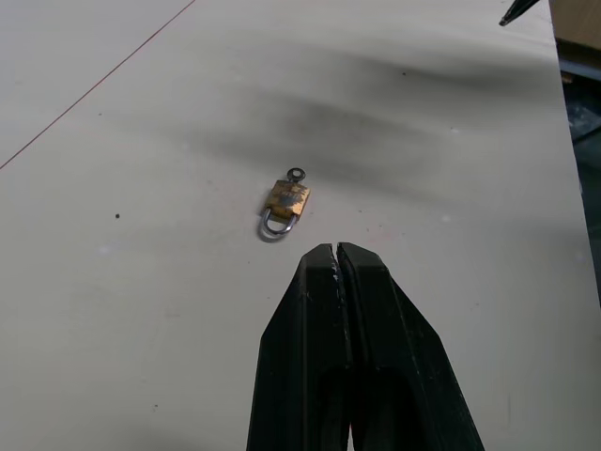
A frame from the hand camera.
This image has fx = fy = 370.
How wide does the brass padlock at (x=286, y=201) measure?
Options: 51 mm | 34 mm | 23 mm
23 mm
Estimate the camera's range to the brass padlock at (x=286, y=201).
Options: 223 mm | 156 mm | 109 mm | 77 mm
223 mm
